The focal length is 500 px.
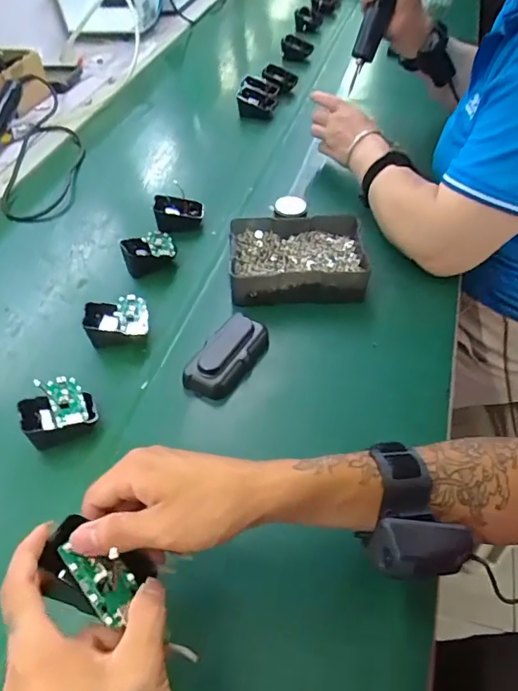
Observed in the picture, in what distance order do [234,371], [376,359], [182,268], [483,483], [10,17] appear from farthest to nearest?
[10,17] > [182,268] > [376,359] > [234,371] > [483,483]

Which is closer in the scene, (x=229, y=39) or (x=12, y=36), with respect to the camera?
(x=12, y=36)

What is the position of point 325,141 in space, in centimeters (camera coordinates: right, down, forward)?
(10.0, -30.8, 78.4)

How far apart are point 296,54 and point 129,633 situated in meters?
1.27

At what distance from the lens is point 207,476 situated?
0.30m

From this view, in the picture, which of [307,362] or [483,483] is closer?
[483,483]

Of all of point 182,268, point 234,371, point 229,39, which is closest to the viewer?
point 234,371

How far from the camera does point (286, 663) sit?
379 mm

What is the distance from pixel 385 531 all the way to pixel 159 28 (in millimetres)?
1514

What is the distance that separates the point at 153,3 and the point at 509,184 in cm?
116.2

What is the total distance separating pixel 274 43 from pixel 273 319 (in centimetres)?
135.8

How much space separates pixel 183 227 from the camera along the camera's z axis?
28.08 inches

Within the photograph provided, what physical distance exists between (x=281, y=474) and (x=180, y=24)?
1.44 meters

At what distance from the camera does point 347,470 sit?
0.32 m

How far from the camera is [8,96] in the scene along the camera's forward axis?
947 millimetres

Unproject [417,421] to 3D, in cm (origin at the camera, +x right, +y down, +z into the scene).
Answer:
(19.0, 9.2, 60.0)

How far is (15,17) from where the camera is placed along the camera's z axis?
1192mm

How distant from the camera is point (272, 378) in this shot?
0.58 m

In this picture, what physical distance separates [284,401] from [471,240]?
0.28 meters

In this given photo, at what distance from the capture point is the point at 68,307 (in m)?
0.63

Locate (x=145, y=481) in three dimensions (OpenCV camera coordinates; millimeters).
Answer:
(-69, 83, 296)

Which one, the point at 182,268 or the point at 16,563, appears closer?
the point at 16,563

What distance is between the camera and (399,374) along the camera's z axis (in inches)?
22.66
